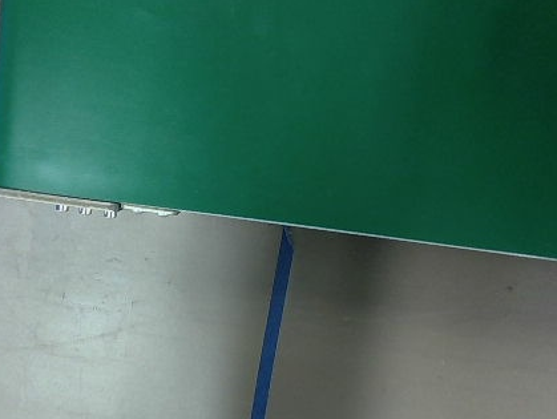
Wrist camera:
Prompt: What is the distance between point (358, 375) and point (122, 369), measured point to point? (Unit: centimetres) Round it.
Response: Somewhere around 17cm.

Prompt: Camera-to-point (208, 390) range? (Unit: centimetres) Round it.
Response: Roughly 43cm from the viewpoint.

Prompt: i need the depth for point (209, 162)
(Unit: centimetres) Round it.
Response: The depth is 35cm.

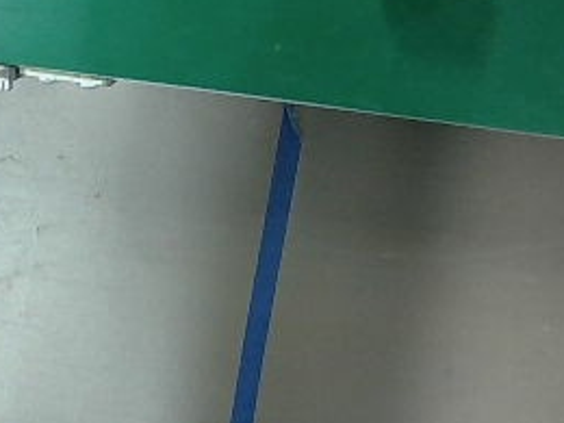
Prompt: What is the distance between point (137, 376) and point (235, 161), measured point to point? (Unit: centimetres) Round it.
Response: Somewhere around 11cm.

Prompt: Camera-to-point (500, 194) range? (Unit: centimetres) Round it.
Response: Roughly 44cm from the viewpoint.

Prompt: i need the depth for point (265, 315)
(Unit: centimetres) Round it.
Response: The depth is 45cm.

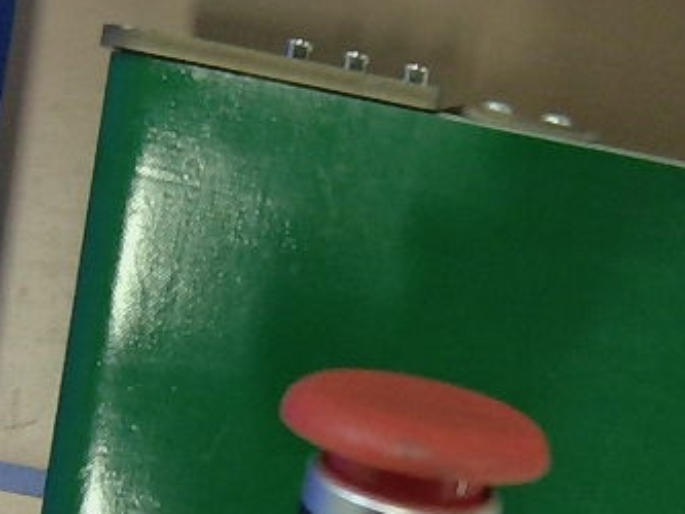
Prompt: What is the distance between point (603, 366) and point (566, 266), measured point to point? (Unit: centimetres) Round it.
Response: Somewhere around 3cm.

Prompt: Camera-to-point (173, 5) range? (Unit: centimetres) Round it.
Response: Roughly 29cm from the viewpoint.

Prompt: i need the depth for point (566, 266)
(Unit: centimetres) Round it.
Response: The depth is 24cm.

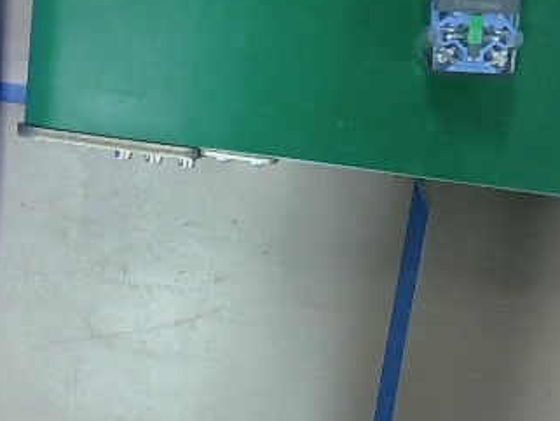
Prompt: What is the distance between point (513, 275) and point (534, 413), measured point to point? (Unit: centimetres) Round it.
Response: Somewhere around 8cm.

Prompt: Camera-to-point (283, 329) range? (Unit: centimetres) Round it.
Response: Roughly 44cm from the viewpoint.

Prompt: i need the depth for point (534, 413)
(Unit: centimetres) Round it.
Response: The depth is 44cm.

